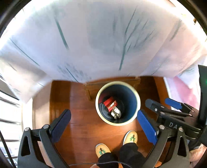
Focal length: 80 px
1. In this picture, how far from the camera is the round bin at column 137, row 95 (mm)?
411 mm
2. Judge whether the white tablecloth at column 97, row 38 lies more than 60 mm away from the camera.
yes
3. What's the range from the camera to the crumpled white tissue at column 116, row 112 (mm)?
548 mm
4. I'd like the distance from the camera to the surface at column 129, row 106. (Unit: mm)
503 mm
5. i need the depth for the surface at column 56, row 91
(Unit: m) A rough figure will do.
0.67 m
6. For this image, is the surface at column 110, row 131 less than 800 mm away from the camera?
yes
